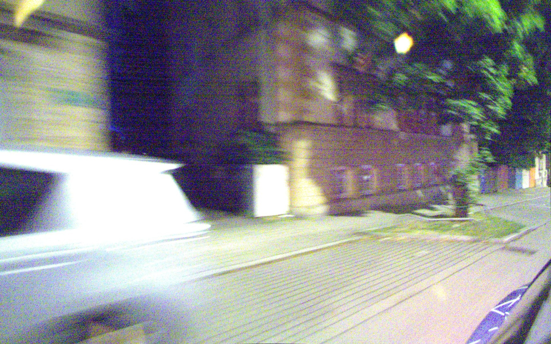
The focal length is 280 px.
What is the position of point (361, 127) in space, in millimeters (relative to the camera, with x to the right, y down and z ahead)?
(3074, -1339, 9738)

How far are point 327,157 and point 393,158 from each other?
3889 mm

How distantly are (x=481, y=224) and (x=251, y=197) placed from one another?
5822 mm

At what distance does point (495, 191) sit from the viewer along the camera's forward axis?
1961 centimetres

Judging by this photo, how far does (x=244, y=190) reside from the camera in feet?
27.4

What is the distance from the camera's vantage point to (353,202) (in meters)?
9.45

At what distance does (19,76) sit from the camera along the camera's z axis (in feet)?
14.3

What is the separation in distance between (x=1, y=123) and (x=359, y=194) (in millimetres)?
9116

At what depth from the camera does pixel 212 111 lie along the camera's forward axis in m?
12.0

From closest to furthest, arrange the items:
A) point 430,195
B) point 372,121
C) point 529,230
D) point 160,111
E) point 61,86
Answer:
point 61,86, point 529,230, point 372,121, point 430,195, point 160,111

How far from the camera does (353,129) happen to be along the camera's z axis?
950 cm

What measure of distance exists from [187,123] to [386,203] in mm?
9996

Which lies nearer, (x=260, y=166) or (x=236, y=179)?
(x=260, y=166)

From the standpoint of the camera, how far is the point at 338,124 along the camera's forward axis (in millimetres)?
8932

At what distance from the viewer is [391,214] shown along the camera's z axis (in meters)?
8.96

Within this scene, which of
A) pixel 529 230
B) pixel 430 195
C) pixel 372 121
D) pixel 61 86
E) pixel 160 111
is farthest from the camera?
pixel 160 111

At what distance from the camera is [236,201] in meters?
8.71

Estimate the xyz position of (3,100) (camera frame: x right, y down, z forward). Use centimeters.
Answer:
(-428, -105, 454)

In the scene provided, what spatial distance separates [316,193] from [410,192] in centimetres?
562

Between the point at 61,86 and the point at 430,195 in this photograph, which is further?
the point at 430,195

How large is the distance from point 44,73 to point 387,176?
34.1 ft

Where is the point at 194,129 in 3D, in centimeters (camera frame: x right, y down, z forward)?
(-369, -179, 1357)

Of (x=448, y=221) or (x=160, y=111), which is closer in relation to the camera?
(x=448, y=221)
